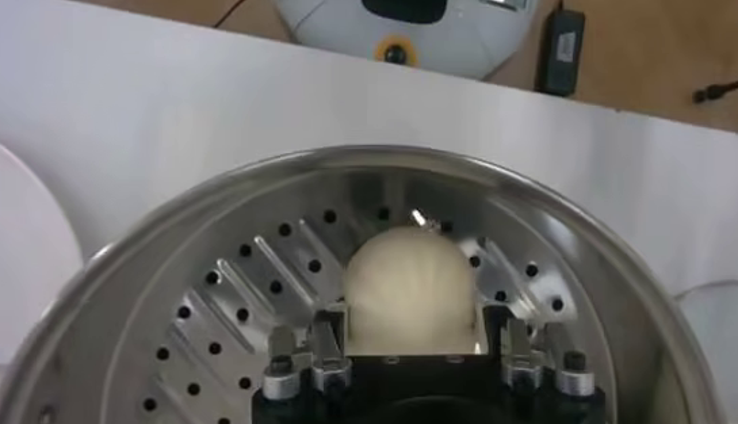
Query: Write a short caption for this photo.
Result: A robot gripper holds a pale, bun-like object over a perforated metal pan on a white table.
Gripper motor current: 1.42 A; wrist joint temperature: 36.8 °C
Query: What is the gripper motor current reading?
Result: The gripper motor current is 1.42 A.
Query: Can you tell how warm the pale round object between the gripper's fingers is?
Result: No, the photo can't show its temperature.
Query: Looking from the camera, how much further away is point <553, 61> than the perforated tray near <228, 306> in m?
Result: 0.805
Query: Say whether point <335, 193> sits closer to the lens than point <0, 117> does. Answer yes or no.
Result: yes
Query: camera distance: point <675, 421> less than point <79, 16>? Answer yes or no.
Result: yes
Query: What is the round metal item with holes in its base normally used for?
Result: It is normally used for steaming food, with the holes letting steam through.
